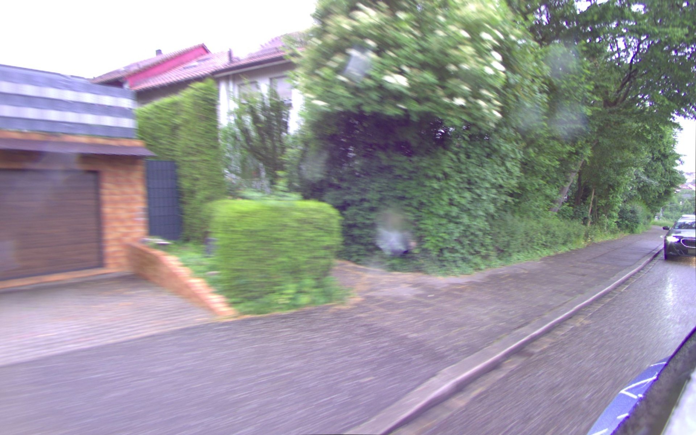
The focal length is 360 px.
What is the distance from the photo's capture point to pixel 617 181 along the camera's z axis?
18.6 metres

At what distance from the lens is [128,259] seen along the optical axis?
7735mm

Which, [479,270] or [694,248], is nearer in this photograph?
[479,270]

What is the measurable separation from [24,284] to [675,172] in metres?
45.9

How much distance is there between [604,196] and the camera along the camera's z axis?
19892 millimetres

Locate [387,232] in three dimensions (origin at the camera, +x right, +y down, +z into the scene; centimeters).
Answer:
(90, 39, 734)

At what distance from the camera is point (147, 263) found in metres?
6.72

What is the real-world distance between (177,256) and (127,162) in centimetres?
304

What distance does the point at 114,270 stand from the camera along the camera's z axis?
7.44 m

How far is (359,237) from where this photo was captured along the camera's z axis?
802 centimetres

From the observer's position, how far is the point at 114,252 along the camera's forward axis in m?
7.54

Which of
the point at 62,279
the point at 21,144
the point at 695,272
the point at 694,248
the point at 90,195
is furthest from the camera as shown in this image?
the point at 694,248

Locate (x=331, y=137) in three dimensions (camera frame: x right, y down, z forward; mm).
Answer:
(-261, -1615, 7976)

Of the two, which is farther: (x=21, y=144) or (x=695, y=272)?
(x=695, y=272)

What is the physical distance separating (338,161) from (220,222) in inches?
153

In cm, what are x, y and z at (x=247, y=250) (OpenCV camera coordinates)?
(-117, 44, 441)

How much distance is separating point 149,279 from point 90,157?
9.08 ft

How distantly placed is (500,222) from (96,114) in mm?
9441

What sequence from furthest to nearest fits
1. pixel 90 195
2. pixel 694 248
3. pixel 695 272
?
pixel 694 248
pixel 695 272
pixel 90 195

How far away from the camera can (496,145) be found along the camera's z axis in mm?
6915

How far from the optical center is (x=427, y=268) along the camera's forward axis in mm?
7022

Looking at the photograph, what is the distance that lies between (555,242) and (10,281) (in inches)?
540

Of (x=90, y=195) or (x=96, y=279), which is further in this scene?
(x=90, y=195)
